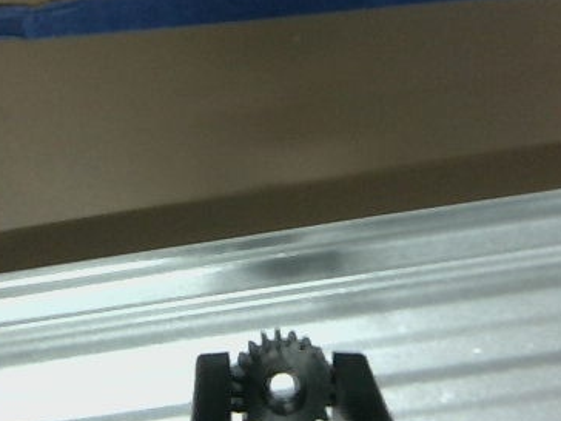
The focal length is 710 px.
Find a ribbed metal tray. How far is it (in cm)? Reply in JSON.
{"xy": [530, 324], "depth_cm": 18.0}
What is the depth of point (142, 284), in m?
0.183
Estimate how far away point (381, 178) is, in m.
0.182
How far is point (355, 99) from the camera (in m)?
0.182
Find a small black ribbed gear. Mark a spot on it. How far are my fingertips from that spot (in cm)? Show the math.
Where the fingertips would meet: pixel (282, 406), depth ≈ 16.0 cm
Small black ribbed gear: pixel (281, 417), depth ≈ 14.0 cm
Ahead = object depth - fingertip depth = 14.0 - 16.0 = -2.0 cm
Right of the fingertips ≈ -0.2 cm
Down from the fingertips ≈ -0.5 cm
Distance = √(ahead² + right² + down²) = √((-2.0)² + (-0.2)² + (-0.5)²) = 2.1 cm
